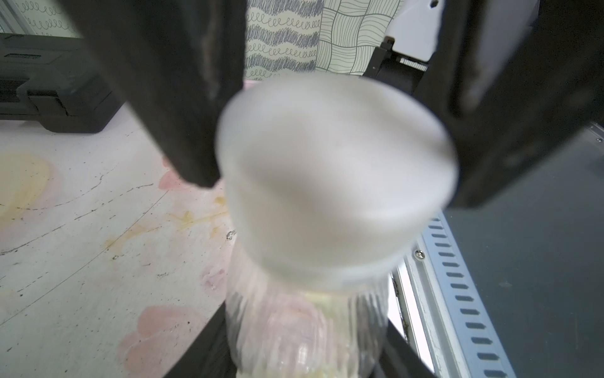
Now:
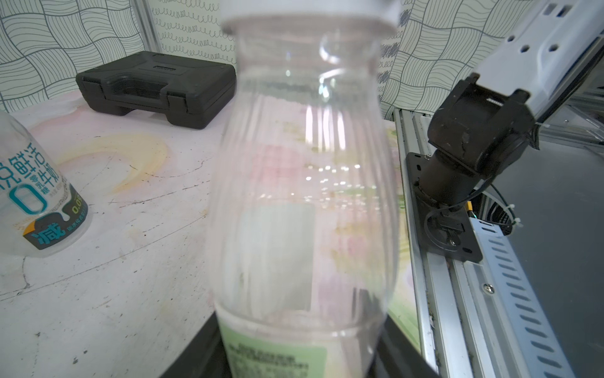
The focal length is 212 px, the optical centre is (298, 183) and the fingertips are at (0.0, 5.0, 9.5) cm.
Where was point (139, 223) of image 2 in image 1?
[12, 280]
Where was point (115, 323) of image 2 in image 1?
out of view
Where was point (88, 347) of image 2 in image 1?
out of view
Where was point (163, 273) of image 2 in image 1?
[51, 340]
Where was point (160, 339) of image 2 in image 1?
out of view
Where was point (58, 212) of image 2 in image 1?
out of view
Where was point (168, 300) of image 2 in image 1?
[61, 373]
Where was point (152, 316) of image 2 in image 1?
out of view
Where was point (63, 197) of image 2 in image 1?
out of view
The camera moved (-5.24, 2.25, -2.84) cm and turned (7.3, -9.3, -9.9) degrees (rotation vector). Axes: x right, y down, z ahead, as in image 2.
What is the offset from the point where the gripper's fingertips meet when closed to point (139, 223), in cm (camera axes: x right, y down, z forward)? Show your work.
Match in image 1: (12, 280)
Lens distortion: small
Corrected for the turn = (12, 280) rotated by (-7.3, 9.3, 9.9) degrees = (70, 251)
Disparity in x = 70 − 139 = -69 px
Pixels from centre = 70 − 298 = -228 px
Depth = (focal length × move right − pixels from centre × move ahead) ÷ disparity = (212 × (-5.24) − (-228) × (-2.84)) ÷ (-69) = (-1110.88 − 647.52) ÷ (-69) = -1758.4 ÷ (-69) = 25.5 cm
Right of the camera ≈ -19.1 cm
Down from the camera ≈ 4.5 cm
Offset = (right, down, depth) − fingertips = (-19.1, 4.5, 25.5) − (0.0, 5.0, 9.5) = (-19.1, -0.5, 16.0) cm
Is that point where the fingertips would close? no
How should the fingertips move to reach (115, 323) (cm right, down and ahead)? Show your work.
Match in image 1: out of view, so can't triangulate
Estimated depth ≈ 18.5 cm
Right of the camera ≈ -16.0 cm
Down from the camera ≈ 11.5 cm
Offset = (right, down, depth) − fingertips = (-16.0, 11.5, 18.5) − (0.0, 5.0, 9.5) = (-16.0, 6.5, 9.0) cm
Is that point where the fingertips would close? no
